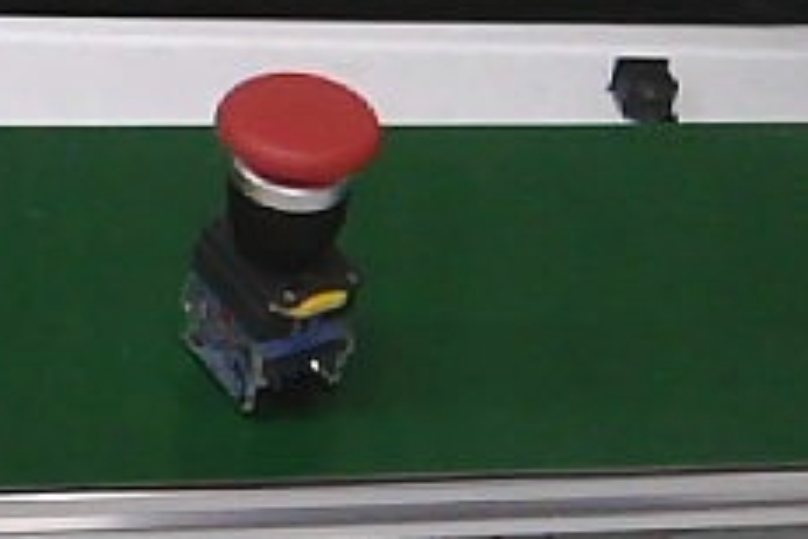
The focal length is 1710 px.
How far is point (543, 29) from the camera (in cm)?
70.0
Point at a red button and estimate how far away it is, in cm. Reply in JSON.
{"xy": [299, 127], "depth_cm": 38.2}
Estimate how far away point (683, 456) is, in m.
0.429
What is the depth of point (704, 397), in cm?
44.5
